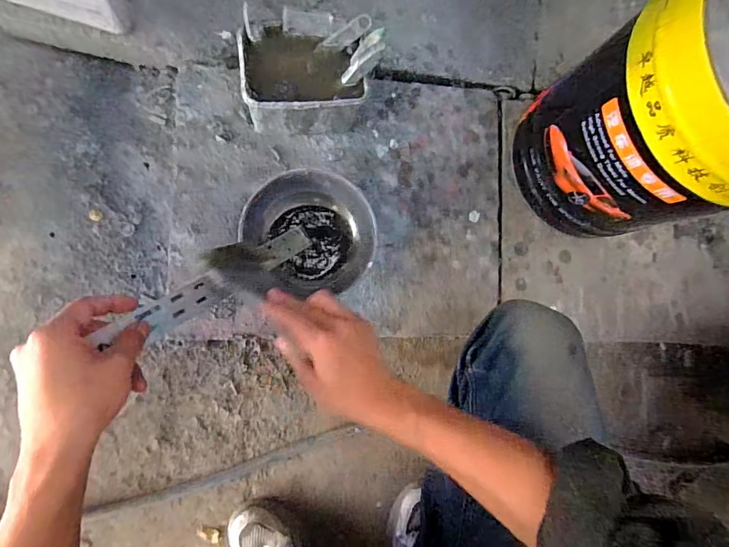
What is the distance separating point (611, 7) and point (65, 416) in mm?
907

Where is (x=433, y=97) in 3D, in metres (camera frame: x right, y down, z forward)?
(0.107, -0.274, 0.650)

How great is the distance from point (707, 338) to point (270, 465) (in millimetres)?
767

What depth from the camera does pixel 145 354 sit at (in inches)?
24.20

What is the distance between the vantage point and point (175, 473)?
62.3cm

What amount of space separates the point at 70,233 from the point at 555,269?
73.7 cm

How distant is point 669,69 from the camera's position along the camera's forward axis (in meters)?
0.378

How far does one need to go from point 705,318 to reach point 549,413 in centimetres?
49.8

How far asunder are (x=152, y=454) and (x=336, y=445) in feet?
0.902

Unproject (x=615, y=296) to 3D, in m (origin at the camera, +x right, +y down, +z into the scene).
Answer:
(0.411, 0.037, 0.684)

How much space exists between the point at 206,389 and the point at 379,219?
36.8cm

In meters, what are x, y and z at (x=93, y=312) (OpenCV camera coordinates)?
(-0.217, 0.032, 0.335)

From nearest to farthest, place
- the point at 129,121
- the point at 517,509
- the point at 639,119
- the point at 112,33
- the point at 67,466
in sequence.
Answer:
the point at 67,466
the point at 517,509
the point at 639,119
the point at 112,33
the point at 129,121

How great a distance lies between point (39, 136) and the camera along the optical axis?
598 millimetres

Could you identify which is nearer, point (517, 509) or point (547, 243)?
point (517, 509)

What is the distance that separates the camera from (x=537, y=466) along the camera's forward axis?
1.071 ft

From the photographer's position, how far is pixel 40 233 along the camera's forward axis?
590mm

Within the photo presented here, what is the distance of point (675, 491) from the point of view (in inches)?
28.41

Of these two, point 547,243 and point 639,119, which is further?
point 547,243

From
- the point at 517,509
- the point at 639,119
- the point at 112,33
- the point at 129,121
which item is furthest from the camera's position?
the point at 129,121

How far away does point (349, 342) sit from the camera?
36.5 cm

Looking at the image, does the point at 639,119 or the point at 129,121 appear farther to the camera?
the point at 129,121

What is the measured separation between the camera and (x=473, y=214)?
2.128 feet
